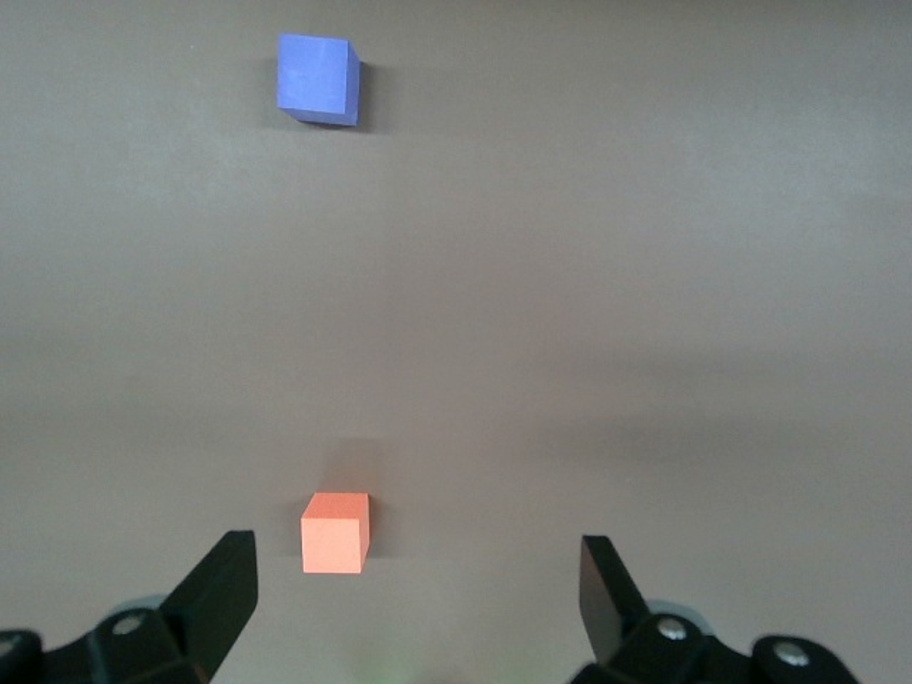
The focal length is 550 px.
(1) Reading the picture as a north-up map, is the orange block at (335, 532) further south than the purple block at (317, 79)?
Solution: yes
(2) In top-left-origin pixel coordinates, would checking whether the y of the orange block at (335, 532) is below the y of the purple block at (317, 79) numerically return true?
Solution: no
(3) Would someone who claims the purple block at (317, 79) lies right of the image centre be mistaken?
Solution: yes
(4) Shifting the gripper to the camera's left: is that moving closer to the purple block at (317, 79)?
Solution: yes
